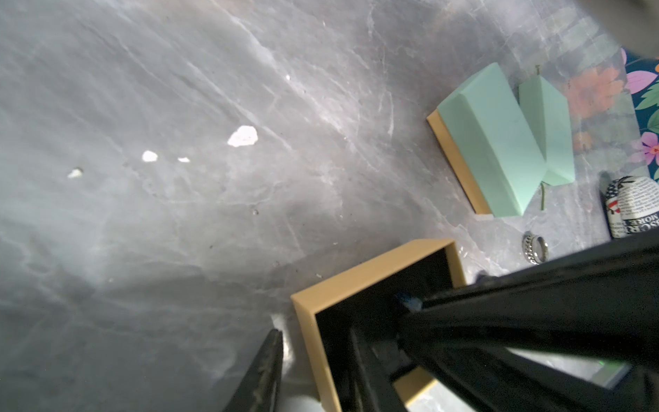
> What's the z-distance of the mint-green lid at 495,141 from the camera? Use centimeters.
Estimated at 14.4 cm.
> Give the depth of the marble table at 176,105 relative to the camera. Use centimeters.
Close to 9.1 cm.
> is the camera less than 20 cm away from the surface at 186,148
True or false?
True
> So how far away from us is the surface at 135,264 in this picture? Use centimeters.
Roughly 7.9 cm.
> Say how far the mint-green lid at 495,141 is from the marble table at 176,105. Use centimeters.
My estimate is 16.8 cm.
> What is the Euclidean distance between the surface at 95,179 and the surface at 186,148? Use centimeters.
Close to 3.0 cm.
